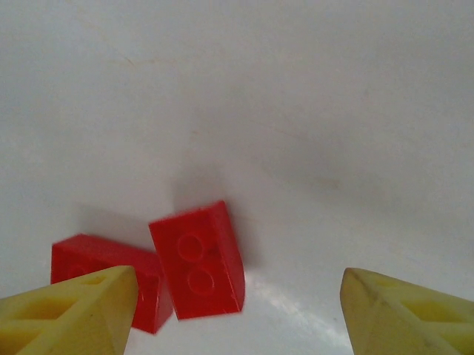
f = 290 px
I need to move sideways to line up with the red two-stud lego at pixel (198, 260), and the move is 0.7 in to the left.
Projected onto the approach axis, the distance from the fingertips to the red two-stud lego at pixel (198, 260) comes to 1.2 in.
